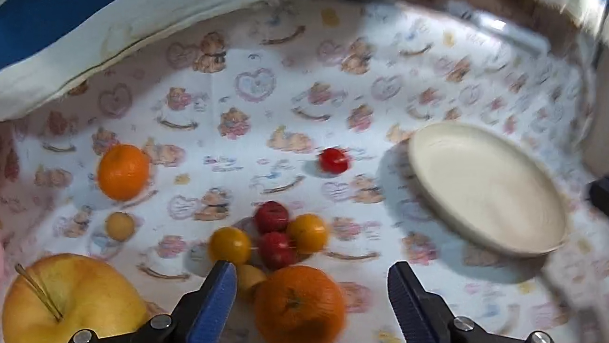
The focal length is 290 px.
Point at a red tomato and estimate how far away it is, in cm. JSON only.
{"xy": [270, 216], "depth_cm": 19.9}
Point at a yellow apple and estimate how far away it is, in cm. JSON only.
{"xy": [93, 297], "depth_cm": 9.4}
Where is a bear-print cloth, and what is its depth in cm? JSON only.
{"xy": [234, 106], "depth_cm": 25.1}
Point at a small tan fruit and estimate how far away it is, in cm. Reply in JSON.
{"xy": [119, 225], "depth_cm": 18.1}
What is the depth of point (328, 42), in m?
0.230
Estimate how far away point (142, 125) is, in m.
0.232
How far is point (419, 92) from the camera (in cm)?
29.1
